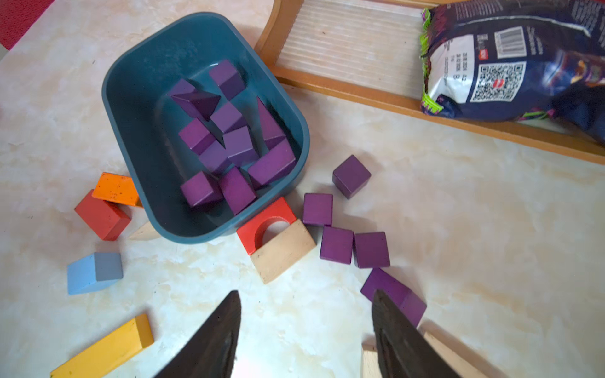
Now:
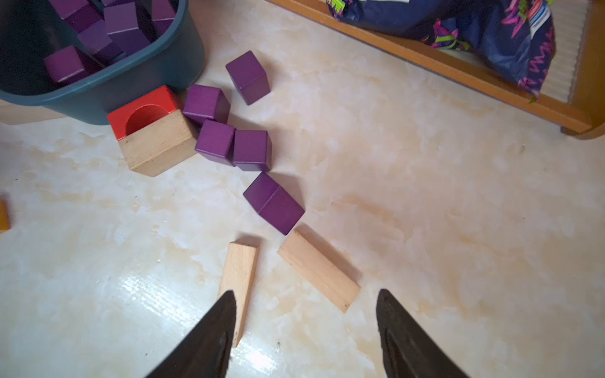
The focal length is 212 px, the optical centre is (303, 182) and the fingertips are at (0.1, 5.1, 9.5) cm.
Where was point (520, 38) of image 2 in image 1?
out of view
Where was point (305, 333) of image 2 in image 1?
out of view
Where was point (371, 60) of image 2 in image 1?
[457, 140]
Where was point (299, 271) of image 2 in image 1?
out of view
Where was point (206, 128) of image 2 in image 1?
[326, 235]
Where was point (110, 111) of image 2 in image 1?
[239, 227]
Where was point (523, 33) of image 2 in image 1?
out of view
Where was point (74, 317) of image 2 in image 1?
out of view
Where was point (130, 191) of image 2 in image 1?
[254, 296]
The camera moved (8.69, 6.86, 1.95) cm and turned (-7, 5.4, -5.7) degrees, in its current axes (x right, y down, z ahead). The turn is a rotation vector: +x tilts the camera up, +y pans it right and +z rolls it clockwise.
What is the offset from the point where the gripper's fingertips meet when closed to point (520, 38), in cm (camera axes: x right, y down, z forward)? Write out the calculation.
Match in image 1: out of view, so can't triangulate
Depth ≈ 17.1 cm
Right of the camera ≈ 17.6 cm
Down from the camera ≈ -10.9 cm
From the fingertips = (right, down, depth) - fingertips = (17.6, -10.9, 17.1) - (0.1, 5.1, 9.5) = (17.5, -16.0, 7.6) cm
Between the fingers? no
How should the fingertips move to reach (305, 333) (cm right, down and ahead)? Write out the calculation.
Match in image 1: out of view, so can't triangulate
Depth ≈ 18.8 cm
Right of the camera ≈ 0.1 cm
Down from the camera ≈ 12.5 cm
From the fingertips = (right, down, depth) - fingertips = (0.1, 12.5, 18.8) - (0.1, 5.1, 9.5) = (0.0, 7.4, 9.3) cm
Between the fingers? no
